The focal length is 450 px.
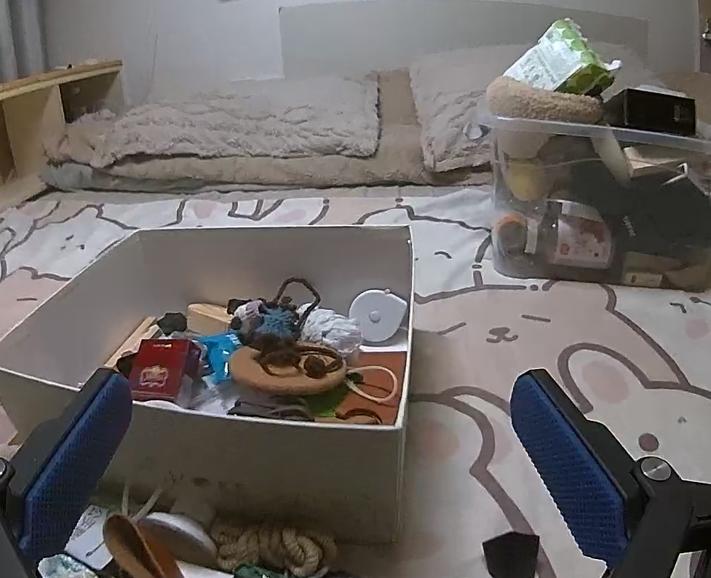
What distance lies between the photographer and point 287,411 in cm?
30.5

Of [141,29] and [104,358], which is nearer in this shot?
[104,358]

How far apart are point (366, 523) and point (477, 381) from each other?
0.623ft

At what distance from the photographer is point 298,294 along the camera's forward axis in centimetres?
46.6

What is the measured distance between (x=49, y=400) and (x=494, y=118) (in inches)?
19.14

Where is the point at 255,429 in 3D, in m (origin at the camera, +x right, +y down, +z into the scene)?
(-0.048, 0.070, 0.212)

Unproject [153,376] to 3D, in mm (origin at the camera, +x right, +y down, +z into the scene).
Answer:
(-168, 77, 346)

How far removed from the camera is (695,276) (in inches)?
18.61

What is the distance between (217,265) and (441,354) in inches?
9.87

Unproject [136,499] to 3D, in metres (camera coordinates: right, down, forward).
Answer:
(-0.153, 0.156, 0.271)

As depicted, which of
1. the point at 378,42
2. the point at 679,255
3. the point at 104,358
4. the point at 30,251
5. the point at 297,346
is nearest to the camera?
the point at 297,346

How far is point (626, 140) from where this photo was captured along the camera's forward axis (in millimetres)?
418

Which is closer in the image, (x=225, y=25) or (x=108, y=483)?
(x=108, y=483)

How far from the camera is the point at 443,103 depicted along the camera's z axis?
92.8 cm

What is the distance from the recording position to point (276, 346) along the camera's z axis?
0.355 m

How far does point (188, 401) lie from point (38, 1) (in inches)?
62.29

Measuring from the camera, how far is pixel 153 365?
351 millimetres

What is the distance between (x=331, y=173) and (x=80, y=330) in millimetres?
619

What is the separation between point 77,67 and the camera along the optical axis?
3.230 feet

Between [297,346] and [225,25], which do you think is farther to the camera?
[225,25]

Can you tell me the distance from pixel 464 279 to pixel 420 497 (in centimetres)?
32.1

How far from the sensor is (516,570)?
0.719 ft

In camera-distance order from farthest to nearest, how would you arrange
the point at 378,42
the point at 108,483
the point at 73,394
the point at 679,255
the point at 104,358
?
the point at 378,42, the point at 679,255, the point at 104,358, the point at 108,483, the point at 73,394
